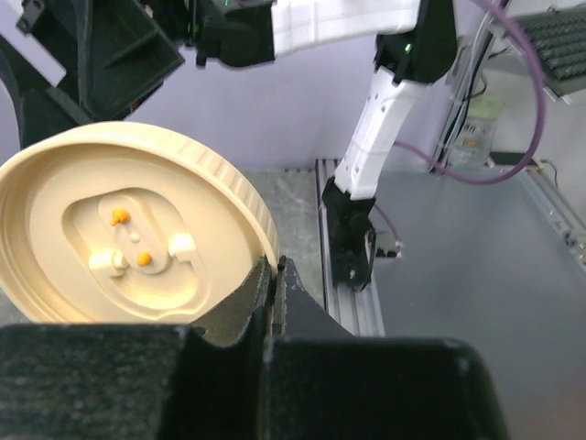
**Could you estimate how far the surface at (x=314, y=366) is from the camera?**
31 mm.

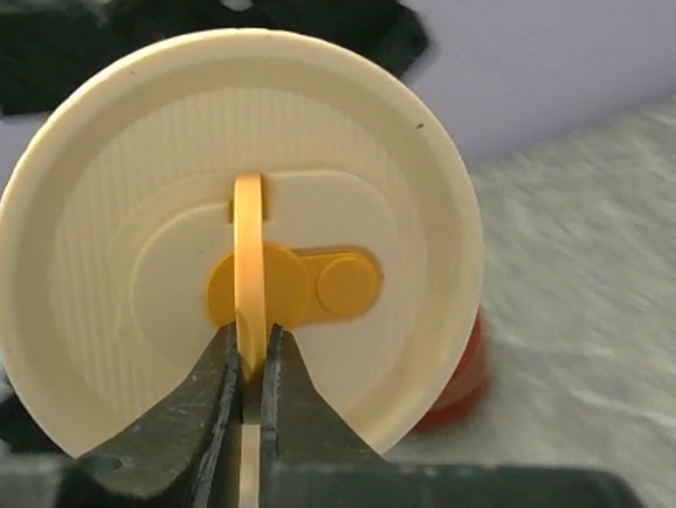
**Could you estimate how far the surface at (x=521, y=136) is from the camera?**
755 mm.

